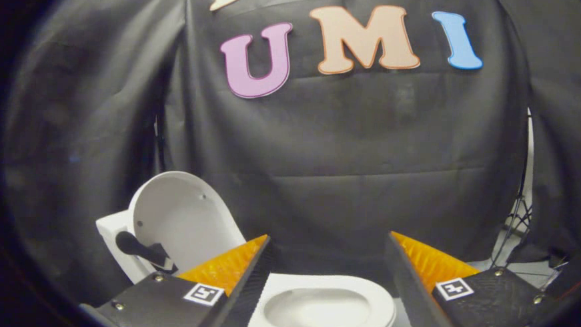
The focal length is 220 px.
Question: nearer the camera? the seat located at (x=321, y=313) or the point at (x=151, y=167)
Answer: the seat located at (x=321, y=313)

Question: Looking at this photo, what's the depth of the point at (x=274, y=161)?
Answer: 31.0 inches

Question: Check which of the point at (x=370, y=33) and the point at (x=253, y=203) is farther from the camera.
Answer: the point at (x=253, y=203)

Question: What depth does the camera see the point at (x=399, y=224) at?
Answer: 26.3 inches

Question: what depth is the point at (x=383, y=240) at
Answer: 27.4 inches

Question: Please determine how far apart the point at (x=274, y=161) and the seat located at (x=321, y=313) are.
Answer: 23.3 inches

